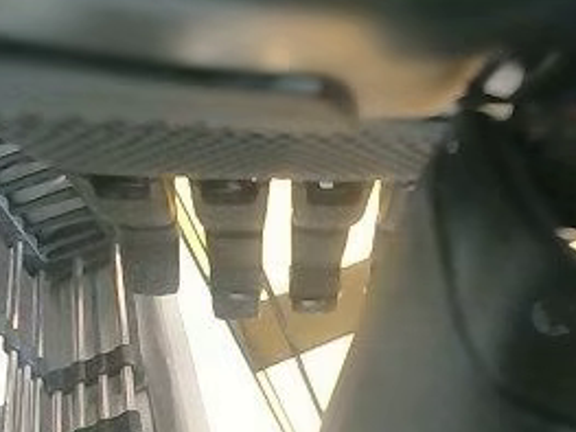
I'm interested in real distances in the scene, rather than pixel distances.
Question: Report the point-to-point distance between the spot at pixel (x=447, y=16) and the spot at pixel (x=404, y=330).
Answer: Roughly 2.5 centimetres in a straight line.

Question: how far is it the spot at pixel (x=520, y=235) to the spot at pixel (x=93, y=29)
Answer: I get 3.5 centimetres.

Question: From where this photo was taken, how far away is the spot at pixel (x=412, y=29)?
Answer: Close to 5.4 centimetres.

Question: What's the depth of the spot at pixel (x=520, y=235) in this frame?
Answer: Approximately 5.0 centimetres.

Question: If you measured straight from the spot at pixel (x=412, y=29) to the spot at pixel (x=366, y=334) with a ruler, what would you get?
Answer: That's roughly 2.7 centimetres.

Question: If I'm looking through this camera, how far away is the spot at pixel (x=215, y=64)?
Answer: 5.7 centimetres, roughly.

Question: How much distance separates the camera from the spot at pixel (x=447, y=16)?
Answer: Roughly 5.3 centimetres from the viewpoint.

